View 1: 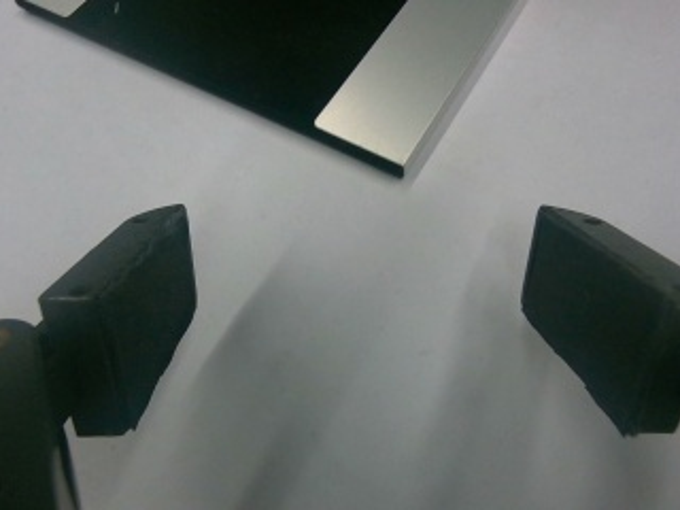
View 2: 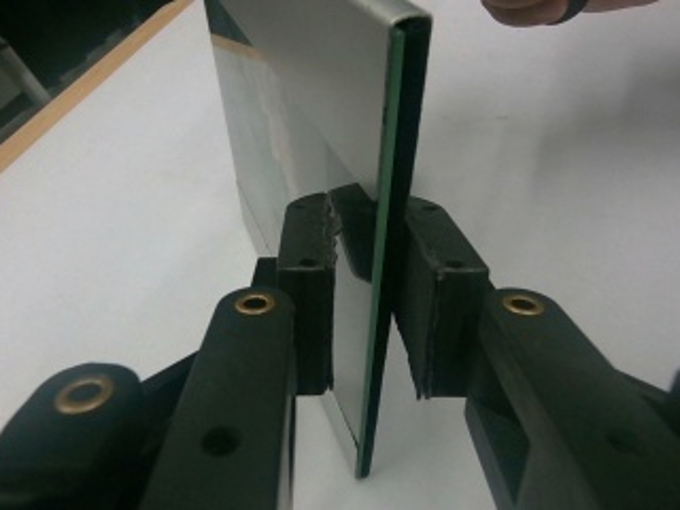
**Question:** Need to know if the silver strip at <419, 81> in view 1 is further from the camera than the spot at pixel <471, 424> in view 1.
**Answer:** yes

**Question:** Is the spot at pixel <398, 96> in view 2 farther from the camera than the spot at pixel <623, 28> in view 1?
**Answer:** no

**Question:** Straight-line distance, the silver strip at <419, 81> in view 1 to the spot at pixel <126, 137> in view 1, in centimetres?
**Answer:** 9.1 centimetres

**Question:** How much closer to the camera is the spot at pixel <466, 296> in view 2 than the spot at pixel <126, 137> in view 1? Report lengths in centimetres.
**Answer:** 6.0 centimetres

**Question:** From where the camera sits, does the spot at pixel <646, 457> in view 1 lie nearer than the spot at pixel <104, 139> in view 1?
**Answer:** yes

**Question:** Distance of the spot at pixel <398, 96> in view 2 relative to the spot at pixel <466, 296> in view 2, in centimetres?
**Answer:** 3.5 centimetres

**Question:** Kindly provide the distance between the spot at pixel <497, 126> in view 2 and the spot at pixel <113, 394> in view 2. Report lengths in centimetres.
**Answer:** 26.5 centimetres

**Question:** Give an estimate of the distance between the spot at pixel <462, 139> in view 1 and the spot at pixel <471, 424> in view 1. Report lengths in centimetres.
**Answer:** 7.7 centimetres

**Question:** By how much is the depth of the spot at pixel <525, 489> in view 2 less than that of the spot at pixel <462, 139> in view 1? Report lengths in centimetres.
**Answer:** 7.0 centimetres

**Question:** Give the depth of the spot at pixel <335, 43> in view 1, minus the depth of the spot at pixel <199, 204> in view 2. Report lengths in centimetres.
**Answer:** -14.3 centimetres

